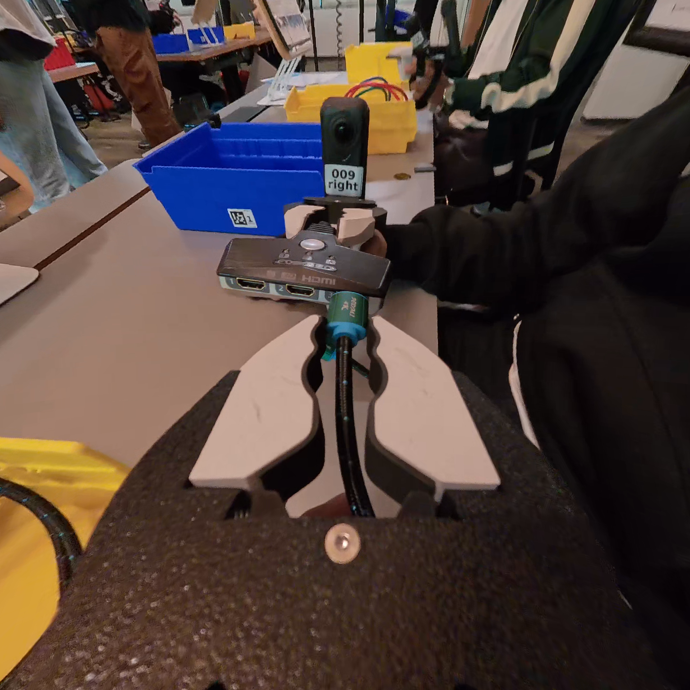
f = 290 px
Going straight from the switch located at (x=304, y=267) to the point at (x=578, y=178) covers 33 centimeters.
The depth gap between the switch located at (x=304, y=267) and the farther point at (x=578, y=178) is 15 centimeters.
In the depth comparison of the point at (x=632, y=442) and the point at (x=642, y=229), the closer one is the point at (x=632, y=442).
